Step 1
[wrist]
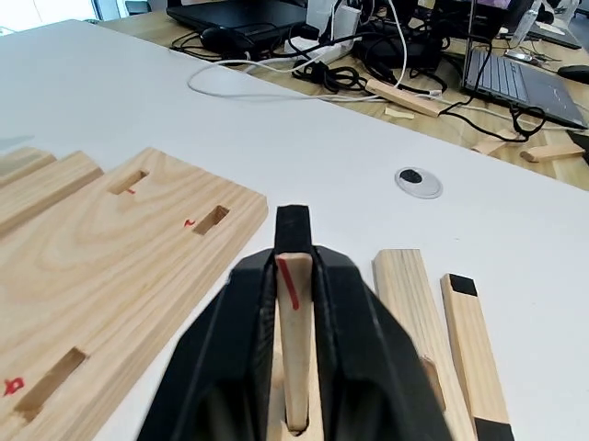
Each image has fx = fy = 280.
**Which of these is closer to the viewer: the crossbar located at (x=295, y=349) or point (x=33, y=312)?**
crossbar located at (x=295, y=349)

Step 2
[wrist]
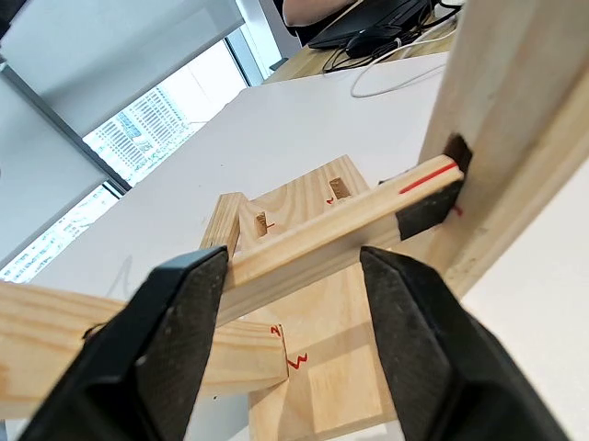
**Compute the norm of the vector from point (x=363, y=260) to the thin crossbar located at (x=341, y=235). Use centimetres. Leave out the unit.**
1.3

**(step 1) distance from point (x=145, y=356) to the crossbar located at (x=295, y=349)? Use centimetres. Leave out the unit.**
11.9

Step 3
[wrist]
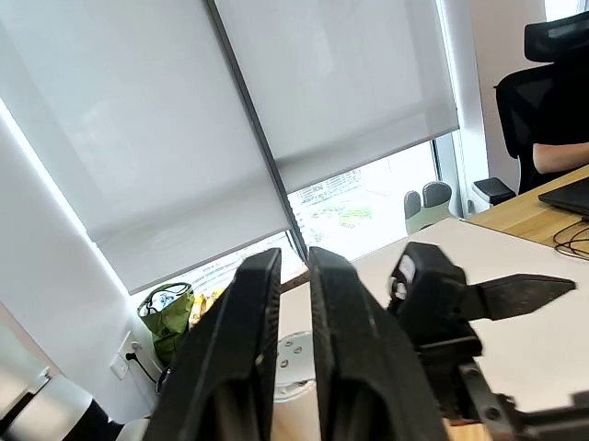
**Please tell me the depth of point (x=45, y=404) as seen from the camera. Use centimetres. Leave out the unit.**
18.8

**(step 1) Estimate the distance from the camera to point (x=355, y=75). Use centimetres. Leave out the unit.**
51.2

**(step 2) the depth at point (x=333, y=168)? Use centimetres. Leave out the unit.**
26.0

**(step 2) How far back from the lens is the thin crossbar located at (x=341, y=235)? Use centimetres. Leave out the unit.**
9.7

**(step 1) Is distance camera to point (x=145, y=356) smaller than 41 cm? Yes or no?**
yes

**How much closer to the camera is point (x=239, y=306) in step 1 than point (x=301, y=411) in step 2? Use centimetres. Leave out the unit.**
9.3

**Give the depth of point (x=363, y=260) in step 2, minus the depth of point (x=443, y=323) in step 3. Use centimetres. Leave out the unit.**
-6.2

